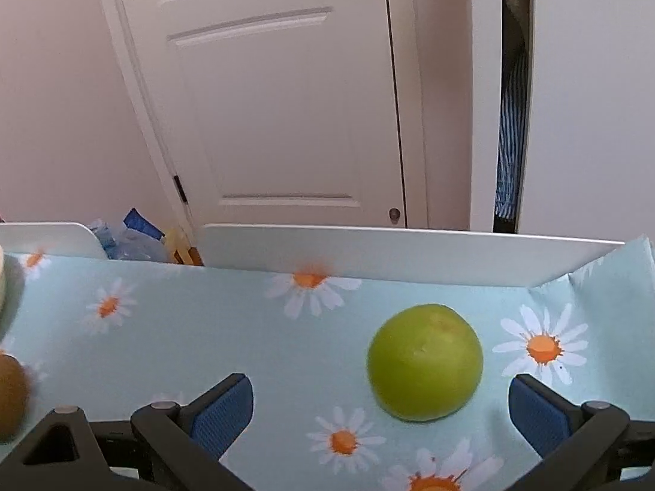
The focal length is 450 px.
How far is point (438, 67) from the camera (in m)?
1.014
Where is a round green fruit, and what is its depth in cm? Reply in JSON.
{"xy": [426, 361], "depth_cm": 18.6}
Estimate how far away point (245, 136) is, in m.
1.256
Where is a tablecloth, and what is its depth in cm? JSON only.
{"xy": [252, 337], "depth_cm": 25.7}
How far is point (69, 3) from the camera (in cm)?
84.6
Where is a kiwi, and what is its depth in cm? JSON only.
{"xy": [3, 394], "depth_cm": 20.0}
